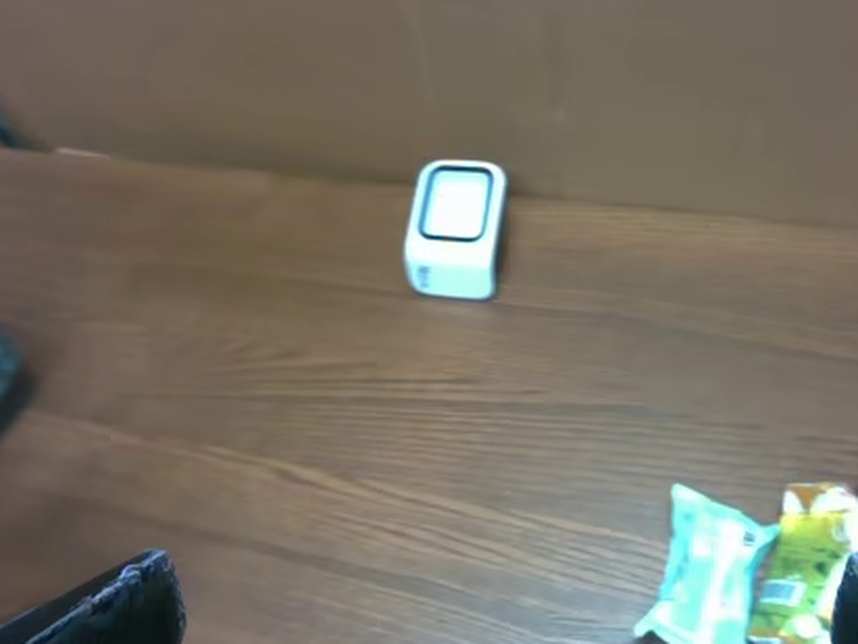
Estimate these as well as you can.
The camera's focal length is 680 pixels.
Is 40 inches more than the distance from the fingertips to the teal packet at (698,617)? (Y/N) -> Y.
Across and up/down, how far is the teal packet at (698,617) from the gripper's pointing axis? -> 5.4 inches right, 12.2 inches down.
